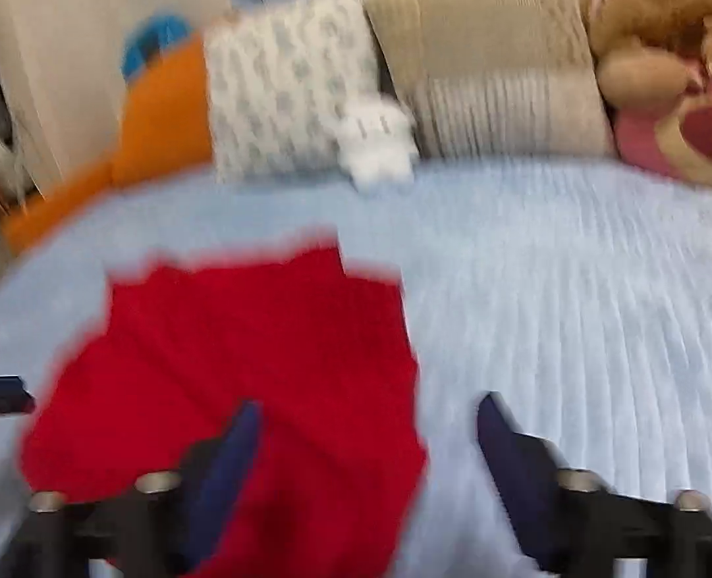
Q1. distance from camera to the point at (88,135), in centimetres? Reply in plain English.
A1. In camera coordinates, the point at (88,135) has a depth of 121.4 cm.

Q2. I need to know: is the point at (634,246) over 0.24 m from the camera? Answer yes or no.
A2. Yes

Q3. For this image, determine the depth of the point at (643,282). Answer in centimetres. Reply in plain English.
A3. The point at (643,282) appears at a camera distance of 31.4 cm.

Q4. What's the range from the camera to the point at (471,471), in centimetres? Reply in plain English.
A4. The point at (471,471) appears at a camera distance of 22.4 cm.

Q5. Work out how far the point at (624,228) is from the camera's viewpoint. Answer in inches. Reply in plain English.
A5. In this image, the depth of the point at (624,228) is roughly 15.8 in.

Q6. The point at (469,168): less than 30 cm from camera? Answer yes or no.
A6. No

